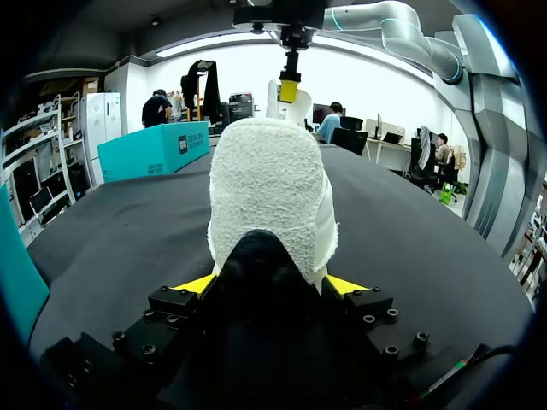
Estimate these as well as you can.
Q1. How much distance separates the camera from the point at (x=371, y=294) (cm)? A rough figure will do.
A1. 7 cm.

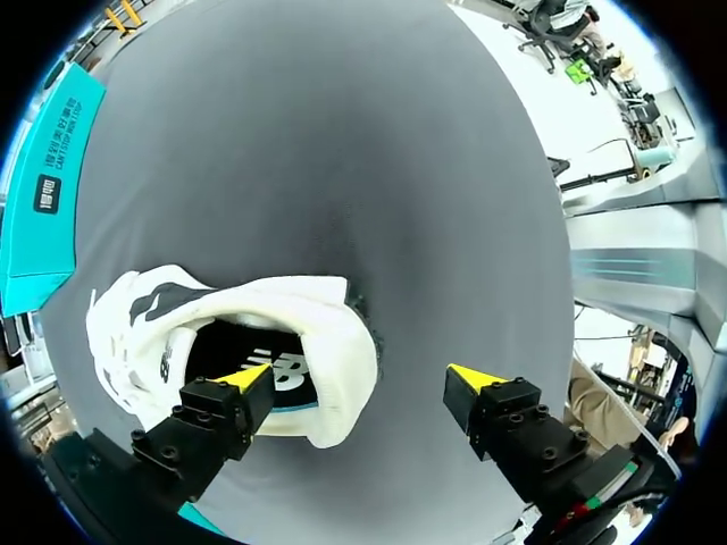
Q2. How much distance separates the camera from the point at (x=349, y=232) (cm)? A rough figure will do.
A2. 19 cm.

